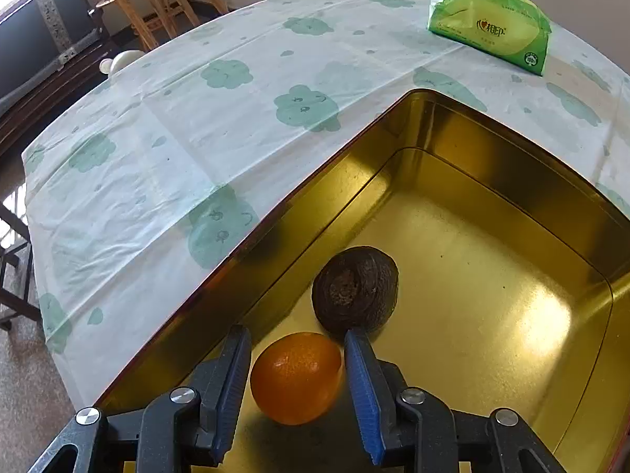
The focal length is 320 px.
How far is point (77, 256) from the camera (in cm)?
19.5
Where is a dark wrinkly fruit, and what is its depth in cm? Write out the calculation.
Location: (356, 289)
Endpoints: (312, 296), (397, 283)
Size in the image = √((397 - 312)² + (296 - 283)²) = 86 px
True size ≈ 3.8 cm
Depth = focal length × true size / size in the image = 320 × 3.8 / 86 = 14.1 cm
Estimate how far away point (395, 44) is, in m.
0.263
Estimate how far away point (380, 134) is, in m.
0.150
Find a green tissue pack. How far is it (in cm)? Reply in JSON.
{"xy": [492, 20], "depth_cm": 21.6}
